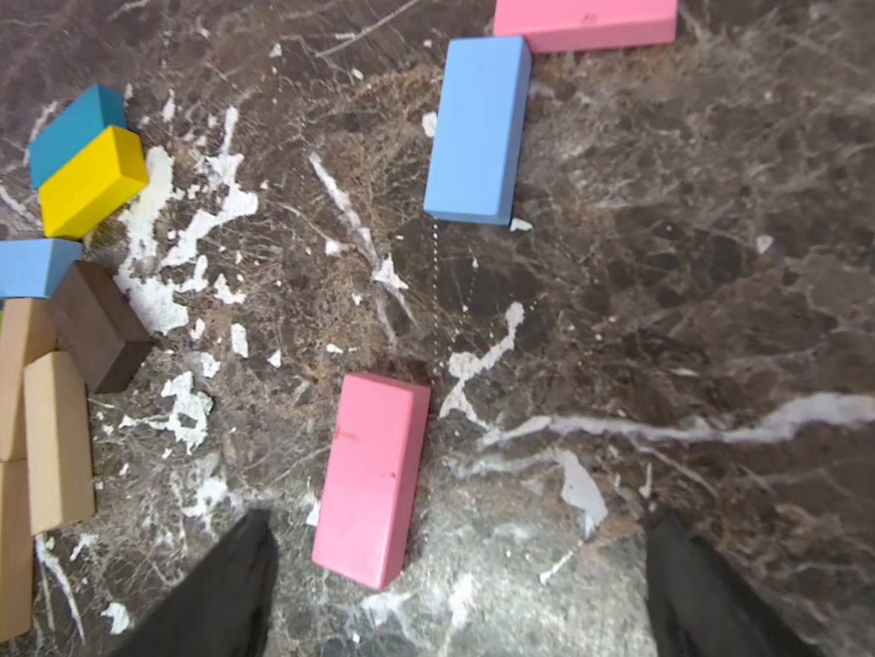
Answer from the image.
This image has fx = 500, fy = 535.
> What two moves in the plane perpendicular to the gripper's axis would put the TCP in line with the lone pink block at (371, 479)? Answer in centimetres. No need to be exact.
3 to the left, then 5 down
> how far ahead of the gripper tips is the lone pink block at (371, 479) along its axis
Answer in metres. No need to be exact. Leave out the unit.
0.06
